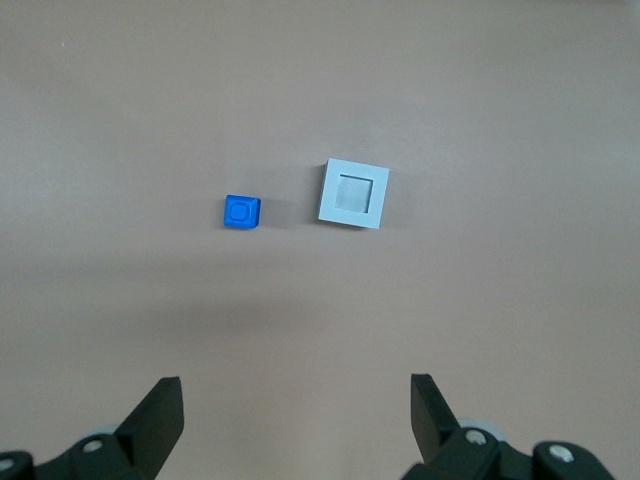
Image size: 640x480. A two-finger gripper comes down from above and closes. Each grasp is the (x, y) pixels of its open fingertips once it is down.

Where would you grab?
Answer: [[220, 208], [264, 214]]

